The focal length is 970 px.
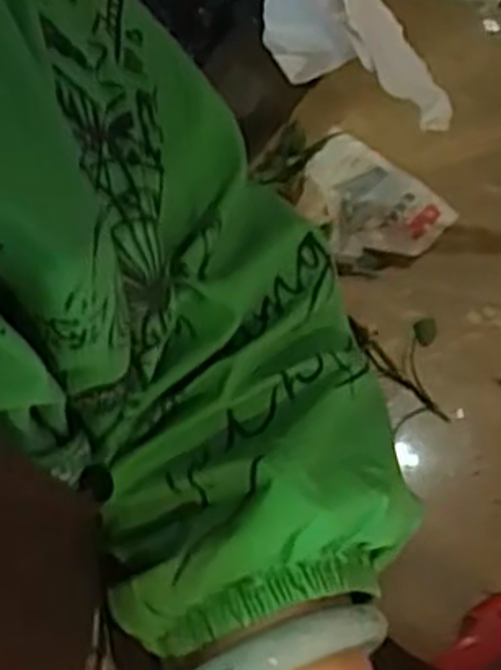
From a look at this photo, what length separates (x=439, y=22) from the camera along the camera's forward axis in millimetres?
1322

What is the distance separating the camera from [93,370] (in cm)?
24.3

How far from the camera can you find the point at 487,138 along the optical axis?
4.329ft

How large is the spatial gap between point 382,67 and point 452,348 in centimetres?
51.7

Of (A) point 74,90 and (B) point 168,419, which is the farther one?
(B) point 168,419

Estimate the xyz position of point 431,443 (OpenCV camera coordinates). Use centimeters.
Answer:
(22.5, 13.3, 122.1)

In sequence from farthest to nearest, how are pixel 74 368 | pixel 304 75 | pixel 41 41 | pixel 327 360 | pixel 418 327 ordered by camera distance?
pixel 418 327 > pixel 304 75 > pixel 327 360 > pixel 74 368 > pixel 41 41

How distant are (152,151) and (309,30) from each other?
650 millimetres

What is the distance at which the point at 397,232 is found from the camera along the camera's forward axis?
4.219ft

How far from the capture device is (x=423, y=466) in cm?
121.9

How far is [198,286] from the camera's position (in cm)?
29.4

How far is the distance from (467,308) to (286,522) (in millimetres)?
1034

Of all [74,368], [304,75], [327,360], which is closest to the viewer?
[74,368]

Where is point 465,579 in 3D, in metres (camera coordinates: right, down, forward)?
(0.254, 0.286, 1.175)

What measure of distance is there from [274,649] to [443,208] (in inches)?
42.37

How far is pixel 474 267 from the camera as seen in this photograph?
1.292 meters

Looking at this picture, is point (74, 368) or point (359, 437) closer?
point (74, 368)

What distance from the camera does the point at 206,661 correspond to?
0.287 metres

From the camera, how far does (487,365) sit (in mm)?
1252

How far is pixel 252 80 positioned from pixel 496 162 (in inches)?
13.97

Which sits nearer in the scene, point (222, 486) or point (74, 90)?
point (74, 90)

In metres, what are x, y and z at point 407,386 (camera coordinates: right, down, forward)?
(0.197, 0.063, 1.229)

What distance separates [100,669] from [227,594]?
0.043 meters
